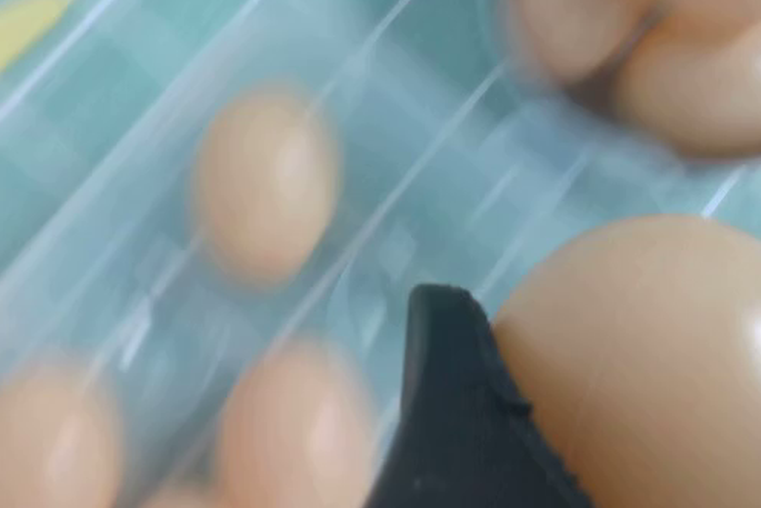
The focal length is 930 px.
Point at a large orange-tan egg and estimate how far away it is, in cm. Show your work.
Location: (266, 175)
Opposite edges: (194, 185), (338, 185)
Size in the image = 338 - 194 = 144 px
Physical size ≈ 4.4 cm
Depth = focal length × physical size / size in the image = 930 × 4.4 / 144 = 28.4 cm
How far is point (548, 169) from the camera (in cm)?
30.2
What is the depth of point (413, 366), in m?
0.094
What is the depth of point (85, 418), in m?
0.263
